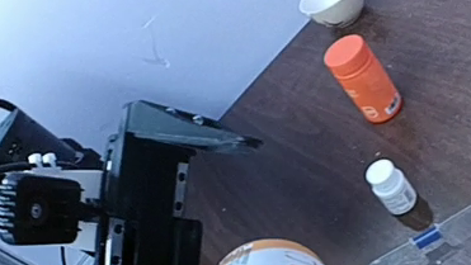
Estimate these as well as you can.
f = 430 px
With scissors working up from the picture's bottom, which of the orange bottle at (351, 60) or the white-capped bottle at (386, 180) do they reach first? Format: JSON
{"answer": "the white-capped bottle"}
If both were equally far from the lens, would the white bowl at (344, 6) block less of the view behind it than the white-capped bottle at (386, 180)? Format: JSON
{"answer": "no"}
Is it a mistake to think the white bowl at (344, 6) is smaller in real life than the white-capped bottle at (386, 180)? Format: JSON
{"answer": "yes"}
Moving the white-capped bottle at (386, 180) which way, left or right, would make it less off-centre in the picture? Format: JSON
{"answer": "left"}
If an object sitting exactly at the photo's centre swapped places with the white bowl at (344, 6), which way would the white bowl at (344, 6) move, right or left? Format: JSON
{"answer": "left"}
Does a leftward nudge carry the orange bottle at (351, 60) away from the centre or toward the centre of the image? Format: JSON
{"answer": "toward the centre"}
